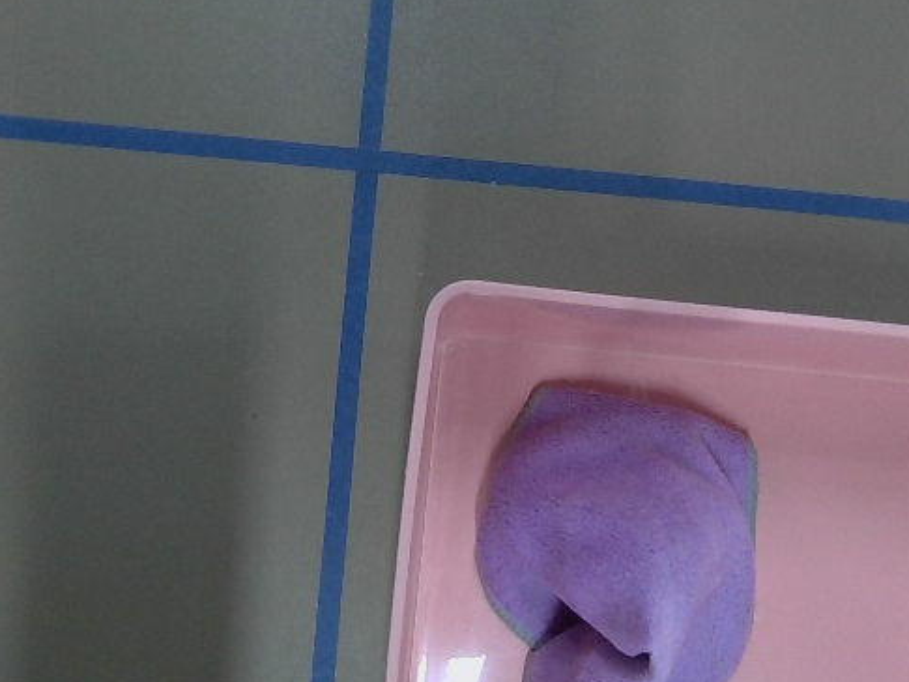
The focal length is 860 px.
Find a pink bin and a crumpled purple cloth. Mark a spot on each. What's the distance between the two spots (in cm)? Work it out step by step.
Pink bin: at (444, 492), depth ≈ 38.1 cm
Crumpled purple cloth: at (621, 567), depth ≈ 30.2 cm
Gap in the image plane ≈ 6.4 cm
Depth gap = 38.1 - 30.2 = 7.9 cm
Straight-line distance = √(gap in the image plane² + depth gap²) = √(6.4² + 7.9²) = 10.2 cm
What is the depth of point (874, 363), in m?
0.372
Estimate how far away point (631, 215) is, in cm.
39.2
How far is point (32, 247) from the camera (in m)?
0.378
